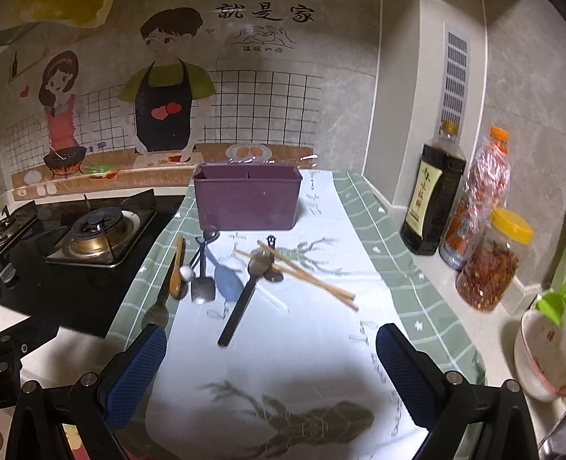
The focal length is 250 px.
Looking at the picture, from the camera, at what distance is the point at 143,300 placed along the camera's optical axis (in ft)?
0.93

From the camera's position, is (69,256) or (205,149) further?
(205,149)

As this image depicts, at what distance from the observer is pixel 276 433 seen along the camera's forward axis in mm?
159

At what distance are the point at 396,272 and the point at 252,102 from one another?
499 millimetres

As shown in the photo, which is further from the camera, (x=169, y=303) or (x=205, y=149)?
(x=205, y=149)

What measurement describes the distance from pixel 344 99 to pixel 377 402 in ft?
2.07

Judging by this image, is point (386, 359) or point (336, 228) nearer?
point (386, 359)

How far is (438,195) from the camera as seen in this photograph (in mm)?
384

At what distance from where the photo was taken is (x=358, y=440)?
0.16 m

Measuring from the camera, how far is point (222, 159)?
0.63 meters

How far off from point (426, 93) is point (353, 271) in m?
0.38

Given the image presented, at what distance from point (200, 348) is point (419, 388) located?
0.24 m

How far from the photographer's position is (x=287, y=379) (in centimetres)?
21.8

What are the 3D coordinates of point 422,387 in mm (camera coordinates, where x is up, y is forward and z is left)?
(-50, 60, -47)

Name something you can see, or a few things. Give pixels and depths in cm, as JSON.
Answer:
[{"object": "purple organizer bin", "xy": [247, 199], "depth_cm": 42.8}, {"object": "blue scoop", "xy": [228, 281], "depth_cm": 32.9}, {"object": "patterned cloth", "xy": [305, 341], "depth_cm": 26.4}, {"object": "black ladle", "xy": [246, 297], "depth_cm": 31.4}, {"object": "wooden spoon", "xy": [176, 274], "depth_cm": 32.0}]

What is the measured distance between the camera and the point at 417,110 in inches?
15.69

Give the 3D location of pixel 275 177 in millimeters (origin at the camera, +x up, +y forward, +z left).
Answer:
(105, 486, 15)

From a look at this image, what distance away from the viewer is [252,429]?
0.16m
